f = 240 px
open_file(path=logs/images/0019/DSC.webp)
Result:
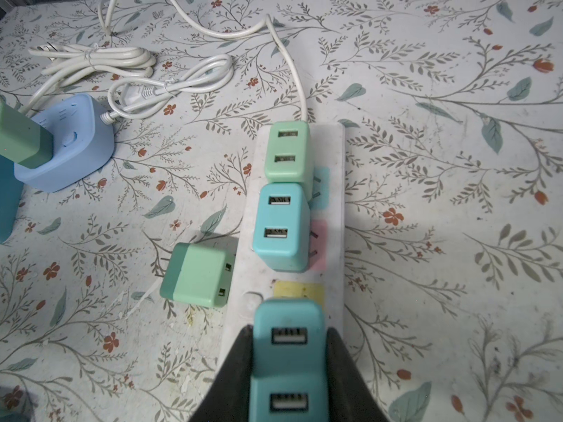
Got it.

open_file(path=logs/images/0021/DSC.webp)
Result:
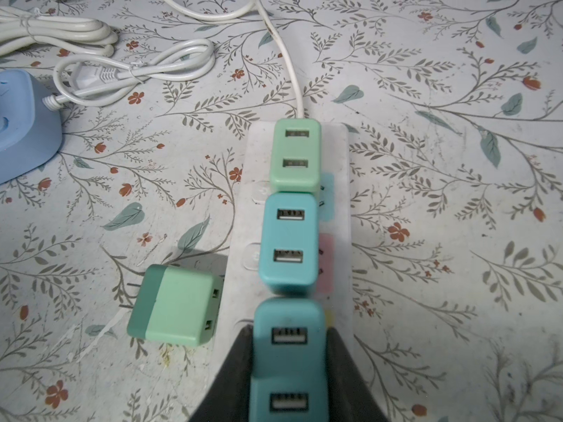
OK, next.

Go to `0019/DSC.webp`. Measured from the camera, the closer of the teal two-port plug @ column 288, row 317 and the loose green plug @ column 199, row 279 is the teal two-port plug.
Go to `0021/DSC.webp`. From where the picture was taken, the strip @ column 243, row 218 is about 0.161 metres away.
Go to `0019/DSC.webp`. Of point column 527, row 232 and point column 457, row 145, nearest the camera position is point column 527, row 232.
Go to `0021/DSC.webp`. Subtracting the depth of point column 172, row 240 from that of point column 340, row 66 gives 0.051 metres.
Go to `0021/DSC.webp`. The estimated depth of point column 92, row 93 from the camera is 0.236 metres.
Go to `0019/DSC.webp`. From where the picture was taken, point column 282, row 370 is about 0.078 metres away.
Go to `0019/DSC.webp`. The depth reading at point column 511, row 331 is 0.149 metres.
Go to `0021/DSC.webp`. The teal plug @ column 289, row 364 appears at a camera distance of 0.080 metres.
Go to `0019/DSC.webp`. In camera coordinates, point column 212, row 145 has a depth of 0.260 metres.
